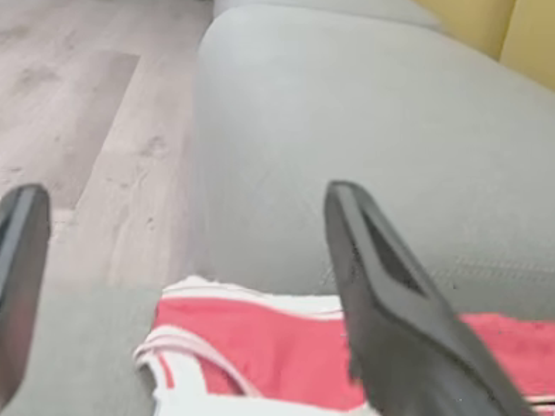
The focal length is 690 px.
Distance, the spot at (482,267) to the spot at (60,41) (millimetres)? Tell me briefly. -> They're about 2036mm apart.
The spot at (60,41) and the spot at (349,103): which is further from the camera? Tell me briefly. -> The more distant is the spot at (60,41).
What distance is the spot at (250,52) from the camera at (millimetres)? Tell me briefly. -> About 1145mm from the camera.
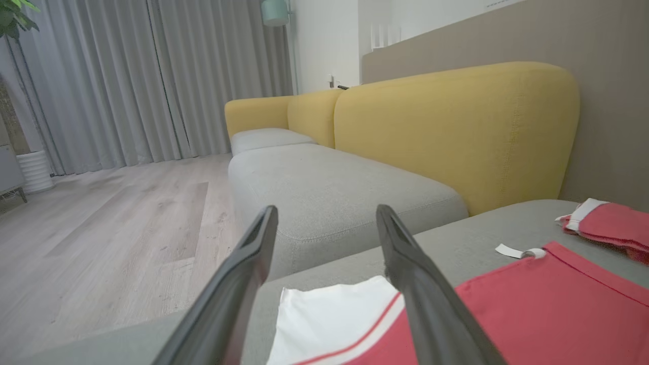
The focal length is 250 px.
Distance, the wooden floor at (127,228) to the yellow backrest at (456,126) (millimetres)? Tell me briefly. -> They're about 1676mm apart.
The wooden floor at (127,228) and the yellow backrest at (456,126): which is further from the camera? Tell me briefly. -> The more distant is the wooden floor.
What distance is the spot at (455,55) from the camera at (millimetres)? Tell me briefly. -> About 1036mm from the camera.
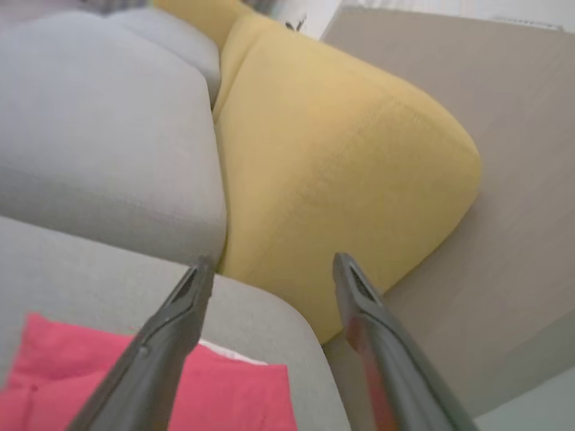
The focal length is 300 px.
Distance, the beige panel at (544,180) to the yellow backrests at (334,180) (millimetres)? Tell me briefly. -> They're about 307mm apart.
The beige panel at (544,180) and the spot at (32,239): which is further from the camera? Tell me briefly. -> The more distant is the beige panel at (544,180).
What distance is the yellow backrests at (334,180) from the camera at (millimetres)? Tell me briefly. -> About 421mm from the camera.
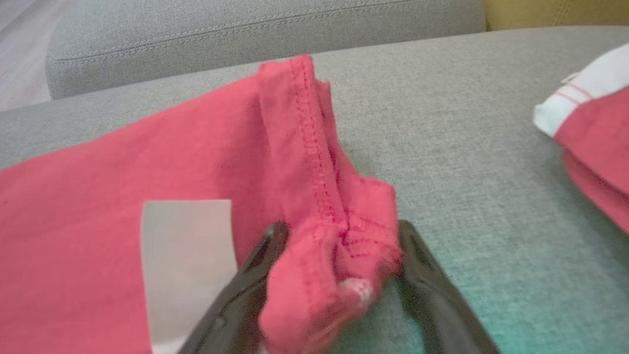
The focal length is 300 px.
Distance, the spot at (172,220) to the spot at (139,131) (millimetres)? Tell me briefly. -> They're about 46mm apart.
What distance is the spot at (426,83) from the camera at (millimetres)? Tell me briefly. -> About 170mm from the camera.
